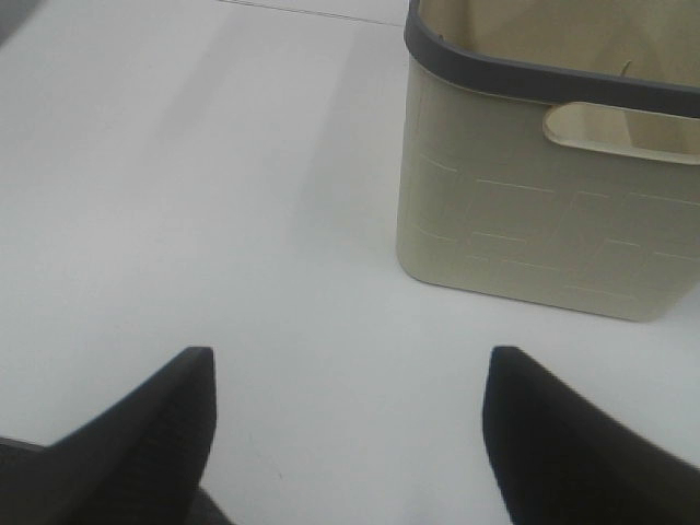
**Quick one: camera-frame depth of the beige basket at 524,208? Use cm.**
Maybe 31.8cm.

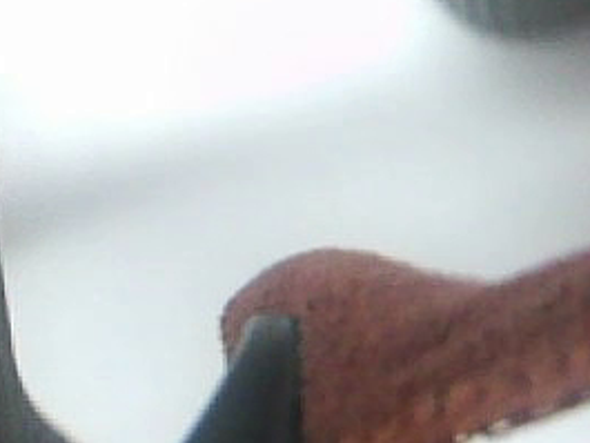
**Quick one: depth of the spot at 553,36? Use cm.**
Maybe 39.6cm.

